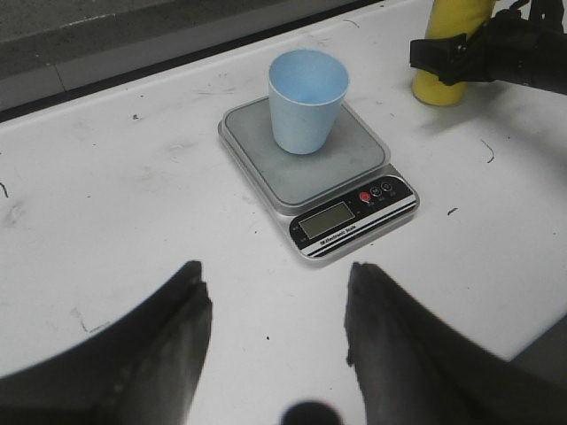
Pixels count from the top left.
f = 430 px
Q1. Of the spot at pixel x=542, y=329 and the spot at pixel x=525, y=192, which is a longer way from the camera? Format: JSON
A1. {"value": "spot at pixel x=525, y=192"}

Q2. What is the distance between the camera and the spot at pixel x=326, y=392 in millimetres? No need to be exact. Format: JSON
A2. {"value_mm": 353}

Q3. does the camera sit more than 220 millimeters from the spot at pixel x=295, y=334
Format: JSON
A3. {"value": true}

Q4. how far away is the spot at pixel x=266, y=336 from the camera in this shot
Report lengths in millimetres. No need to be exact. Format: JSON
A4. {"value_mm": 375}

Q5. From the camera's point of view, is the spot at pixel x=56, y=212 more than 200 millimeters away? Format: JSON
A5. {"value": true}

